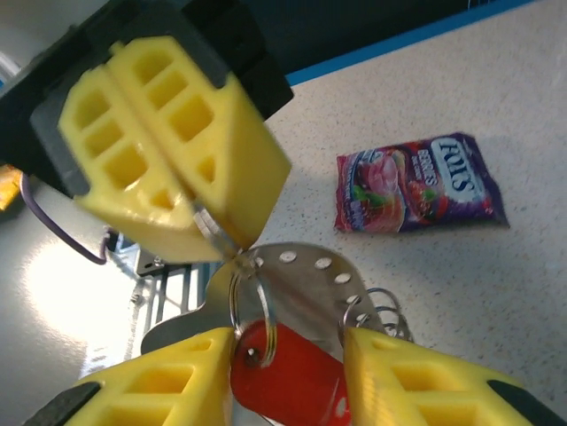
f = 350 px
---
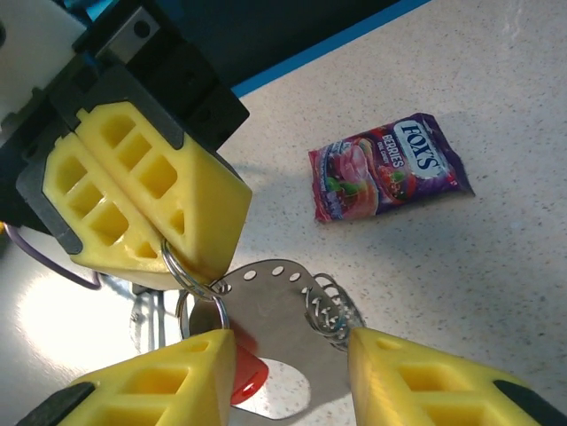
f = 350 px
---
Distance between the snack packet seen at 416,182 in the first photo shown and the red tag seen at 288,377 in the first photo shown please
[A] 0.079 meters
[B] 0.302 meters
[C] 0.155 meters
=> [B] 0.302 meters
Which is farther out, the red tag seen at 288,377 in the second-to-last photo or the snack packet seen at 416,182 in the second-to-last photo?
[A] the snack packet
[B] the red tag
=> [A] the snack packet
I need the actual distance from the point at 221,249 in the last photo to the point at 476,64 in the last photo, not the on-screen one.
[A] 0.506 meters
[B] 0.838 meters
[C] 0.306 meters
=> [A] 0.506 meters
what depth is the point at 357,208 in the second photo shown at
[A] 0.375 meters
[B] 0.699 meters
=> [A] 0.375 meters
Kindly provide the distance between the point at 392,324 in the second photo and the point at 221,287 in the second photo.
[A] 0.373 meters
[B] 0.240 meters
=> [B] 0.240 meters
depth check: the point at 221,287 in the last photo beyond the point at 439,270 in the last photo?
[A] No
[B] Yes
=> [A] No
